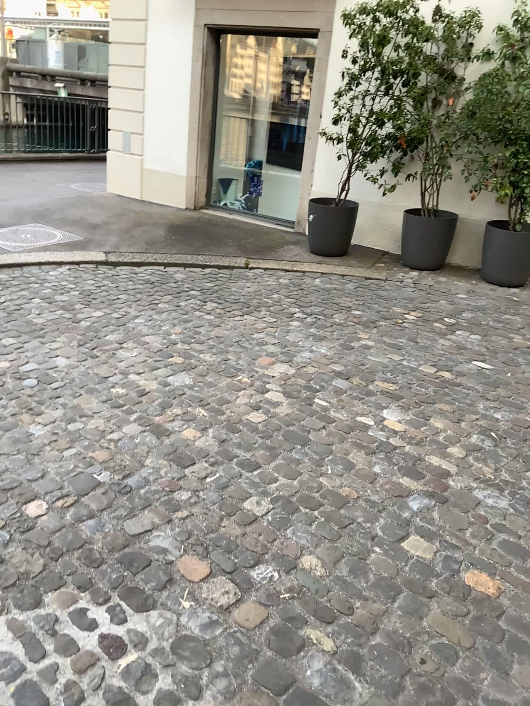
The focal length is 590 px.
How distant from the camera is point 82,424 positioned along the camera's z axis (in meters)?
2.80

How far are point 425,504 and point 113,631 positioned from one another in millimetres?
1289

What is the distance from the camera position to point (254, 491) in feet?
7.89

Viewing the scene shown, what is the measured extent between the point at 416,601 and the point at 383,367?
191cm

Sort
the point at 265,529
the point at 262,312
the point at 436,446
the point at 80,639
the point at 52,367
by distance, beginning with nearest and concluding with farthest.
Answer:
the point at 80,639, the point at 265,529, the point at 436,446, the point at 52,367, the point at 262,312

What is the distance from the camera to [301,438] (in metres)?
2.81

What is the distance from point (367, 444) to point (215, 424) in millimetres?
735

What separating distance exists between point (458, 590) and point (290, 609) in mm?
579

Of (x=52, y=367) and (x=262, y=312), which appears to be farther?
(x=262, y=312)

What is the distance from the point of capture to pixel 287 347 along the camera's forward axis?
3.85m

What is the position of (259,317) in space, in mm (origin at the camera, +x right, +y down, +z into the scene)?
(-50, -251, 4371)

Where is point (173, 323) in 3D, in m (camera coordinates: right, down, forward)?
(-0.65, -0.20, 4.17)

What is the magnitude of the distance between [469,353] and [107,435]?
8.16ft

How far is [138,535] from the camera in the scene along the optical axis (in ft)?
6.94

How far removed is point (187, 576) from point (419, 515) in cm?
94

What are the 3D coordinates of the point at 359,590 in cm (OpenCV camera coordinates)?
(31, 79, 194)

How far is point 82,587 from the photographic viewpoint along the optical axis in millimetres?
1878

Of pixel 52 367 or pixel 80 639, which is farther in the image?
pixel 52 367

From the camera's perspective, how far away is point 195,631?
1.74 metres

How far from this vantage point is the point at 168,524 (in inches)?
85.7

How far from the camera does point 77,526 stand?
214 cm

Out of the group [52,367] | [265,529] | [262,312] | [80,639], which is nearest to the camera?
[80,639]

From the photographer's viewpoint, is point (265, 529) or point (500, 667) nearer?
point (500, 667)
